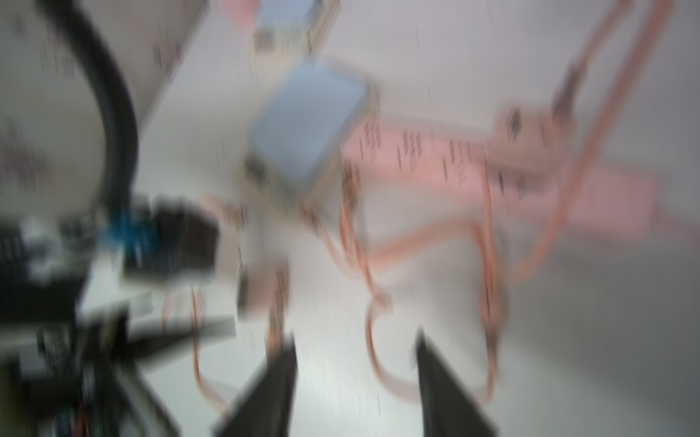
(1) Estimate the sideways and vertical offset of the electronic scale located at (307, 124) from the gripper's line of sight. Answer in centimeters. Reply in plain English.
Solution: To aim the arm at the electronic scale located at (307, 124), jog it 5.4 cm to the left and 5.1 cm up.
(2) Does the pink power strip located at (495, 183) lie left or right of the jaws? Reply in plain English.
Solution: For alignment with the pink power strip located at (495, 183), the direction of travel is right.
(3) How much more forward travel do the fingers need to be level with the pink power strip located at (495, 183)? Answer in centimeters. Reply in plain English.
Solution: Counting only the direction the gripper points, the pink power strip located at (495, 183) is ahead of the jaw tips by 11.5 cm.
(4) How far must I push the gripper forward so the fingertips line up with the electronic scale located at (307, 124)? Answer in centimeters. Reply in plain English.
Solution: The forward distance from the fingertips along the approach axis to the electronic scale located at (307, 124) is 23.0 cm.
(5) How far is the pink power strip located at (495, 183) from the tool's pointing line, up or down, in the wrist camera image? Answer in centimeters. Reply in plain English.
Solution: In end-effector coordinates, the vertical delta from the gripper's pointing axis to the pink power strip located at (495, 183) is 2.6 cm up.
